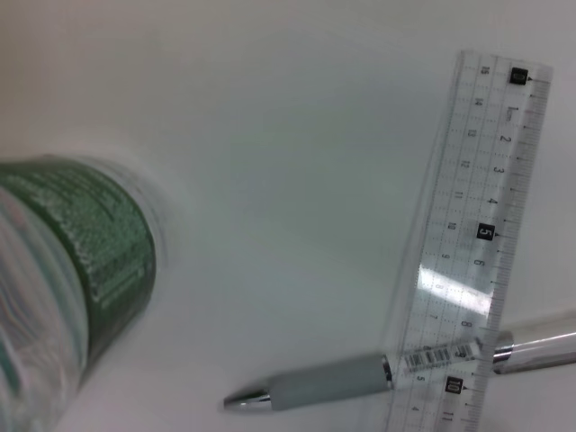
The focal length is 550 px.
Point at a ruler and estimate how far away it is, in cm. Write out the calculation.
Pixel: (478, 242)
Edge pixels: (422, 239), (513, 258)
Size in pixels = sqrt((513 - 422)^2 + (258 - 239)^2) = 93 px
Physical size ≈ 3.0 cm
Depth = focal length * physical size / size in pixels = 550 * 3.0 / 93 = 17.7 cm
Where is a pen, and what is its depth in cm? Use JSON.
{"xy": [352, 378], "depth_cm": 18.1}
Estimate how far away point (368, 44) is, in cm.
17.2
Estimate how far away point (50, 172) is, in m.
0.13
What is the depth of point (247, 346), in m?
0.19
